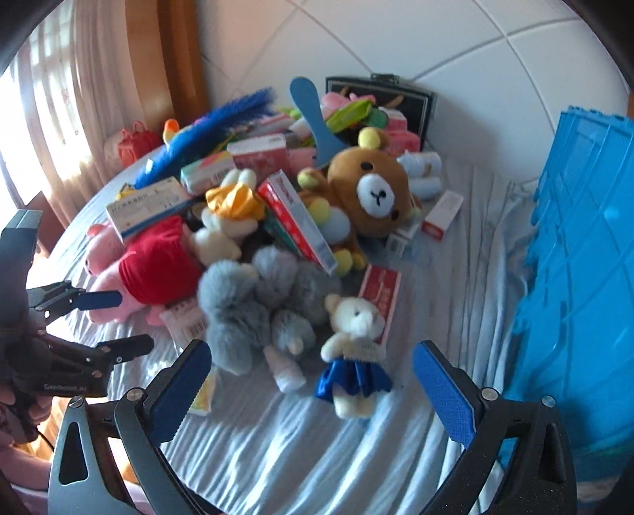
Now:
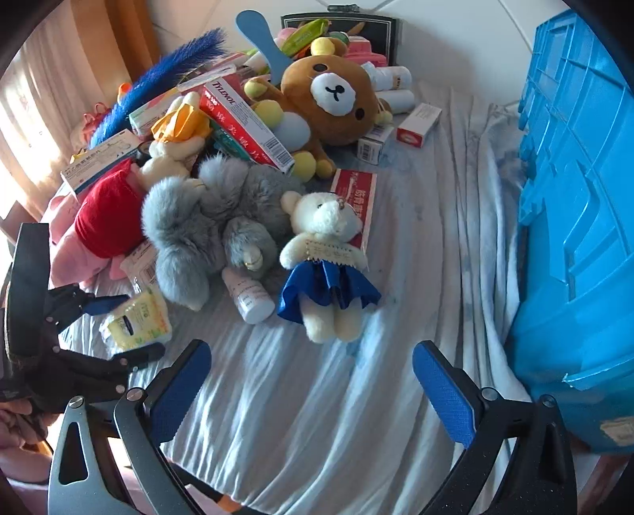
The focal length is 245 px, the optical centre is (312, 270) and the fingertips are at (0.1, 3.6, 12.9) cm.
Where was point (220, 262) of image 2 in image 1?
[266, 341]
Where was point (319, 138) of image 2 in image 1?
[357, 232]
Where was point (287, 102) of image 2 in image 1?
[333, 194]
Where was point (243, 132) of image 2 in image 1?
[297, 231]
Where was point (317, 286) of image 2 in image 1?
[349, 379]
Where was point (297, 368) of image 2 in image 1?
[319, 431]
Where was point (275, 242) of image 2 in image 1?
[315, 333]
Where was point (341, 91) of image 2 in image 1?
[383, 196]
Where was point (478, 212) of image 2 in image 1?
[481, 310]
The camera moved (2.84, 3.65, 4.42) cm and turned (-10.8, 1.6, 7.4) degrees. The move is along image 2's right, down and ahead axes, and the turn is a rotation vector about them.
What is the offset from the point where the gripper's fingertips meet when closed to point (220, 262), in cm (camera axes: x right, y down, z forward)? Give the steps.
Same point in image 1: (266, 341)
Lens distortion: small
Without the rotation = (266, 341) rotated by (10.8, -1.6, -7.4) degrees = (267, 299)
Shift in x = 267 - 220 = 47 px
Pixels from centre = 267 - 312 = -45 px
Depth = (focal length * move right - pixels from centre * move ahead) / shift = (245 * 2.84 - (-45) * 4.42) / 47 = (695.8 - (-198.9)) / 47 = 894.7 / 47 = 19.0 cm
Right of the camera: about -7.5 cm
Down from the camera: about -0.7 cm
From the fingertips = (right, down, depth) - fingertips = (-7.5, -0.7, 19.0) - (0.1, 3.6, 12.9) = (-7.6, -4.3, 6.1) cm
Between the fingers? no
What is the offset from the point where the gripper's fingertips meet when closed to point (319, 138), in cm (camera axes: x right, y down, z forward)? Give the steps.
Same point in image 1: (357, 232)
Lens distortion: too large to triangulate
Depth: about 23.7 cm
Right of the camera: about 0.8 cm
Down from the camera: about -14.2 cm
From the fingertips = (right, down, depth) - fingertips = (0.8, -14.2, 23.7) - (0.1, 3.6, 12.9) = (0.7, -17.8, 10.8) cm
Between the fingers? no
